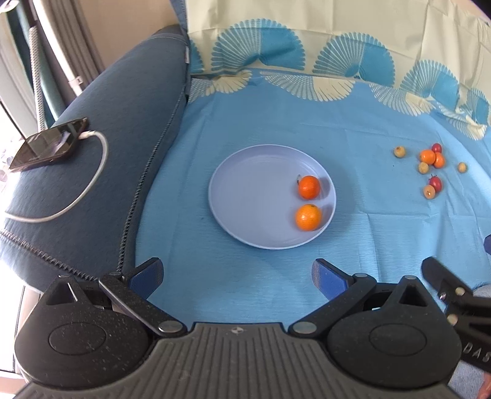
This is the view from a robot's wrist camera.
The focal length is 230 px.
The real width of the pale blue plate seen at (254, 200) is roughly 19.8 cm.
Between the phone seen at (55, 143) and the dark blue cushion seen at (135, 103), the one that lies farther from the camera is the dark blue cushion.
The range from the camera to the pale blue plate seen at (254, 200) is 36.0 cm.
